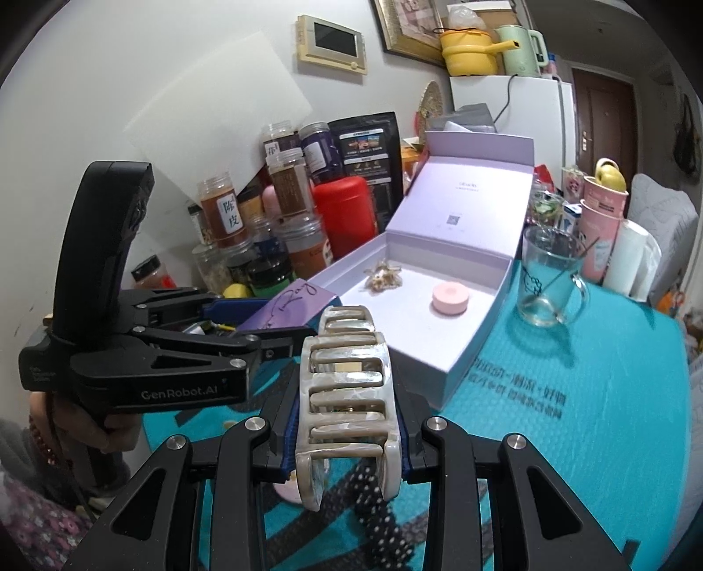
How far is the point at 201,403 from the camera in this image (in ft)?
0.305

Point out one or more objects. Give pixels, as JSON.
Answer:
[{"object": "teal mat", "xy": [585, 395]}]

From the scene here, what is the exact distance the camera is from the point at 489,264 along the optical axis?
0.346 metres

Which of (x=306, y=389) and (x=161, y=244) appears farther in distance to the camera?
(x=161, y=244)

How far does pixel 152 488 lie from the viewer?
0.045m

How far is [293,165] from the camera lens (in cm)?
36.5

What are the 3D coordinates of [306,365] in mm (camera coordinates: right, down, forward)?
(-15, 25, 99)

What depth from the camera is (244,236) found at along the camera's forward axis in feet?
1.368

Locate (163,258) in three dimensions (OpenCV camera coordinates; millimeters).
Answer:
(-345, -79, 424)

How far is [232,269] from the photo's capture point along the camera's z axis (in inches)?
16.69

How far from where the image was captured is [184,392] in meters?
0.088

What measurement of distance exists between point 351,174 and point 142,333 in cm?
48.0

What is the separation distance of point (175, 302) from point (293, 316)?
0.270 ft

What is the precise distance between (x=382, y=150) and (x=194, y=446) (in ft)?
1.739

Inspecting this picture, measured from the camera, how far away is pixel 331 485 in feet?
0.626

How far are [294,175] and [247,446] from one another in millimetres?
386

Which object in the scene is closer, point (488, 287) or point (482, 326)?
point (482, 326)

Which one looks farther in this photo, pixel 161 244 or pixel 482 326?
pixel 161 244
